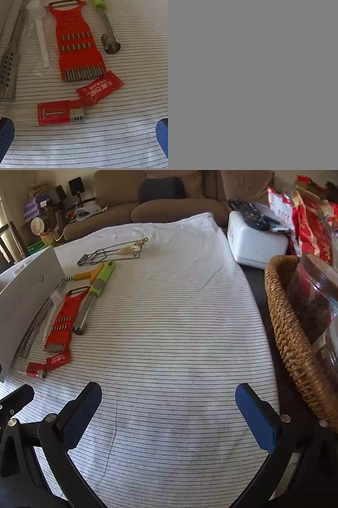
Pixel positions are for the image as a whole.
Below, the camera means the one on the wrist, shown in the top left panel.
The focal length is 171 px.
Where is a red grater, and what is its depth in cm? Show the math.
Position in the image: (78, 39)
Opposite edges: (57, 46), (94, 39)
Size in the image = √((94 − 57)² + (46 − 39)²) = 38 px
Physical size ≈ 4.6 cm
Depth = focal length × physical size / size in the image = 171 × 4.6 / 38 = 20.7 cm
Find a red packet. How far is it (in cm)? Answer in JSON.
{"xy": [99, 89], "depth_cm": 17.9}
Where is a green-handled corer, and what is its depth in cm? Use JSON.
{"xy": [101, 14], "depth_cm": 23.7}
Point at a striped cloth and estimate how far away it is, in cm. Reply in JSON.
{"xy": [144, 50], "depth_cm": 21.8}
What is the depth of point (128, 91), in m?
0.184
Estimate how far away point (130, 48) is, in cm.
22.0
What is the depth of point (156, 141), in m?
0.151
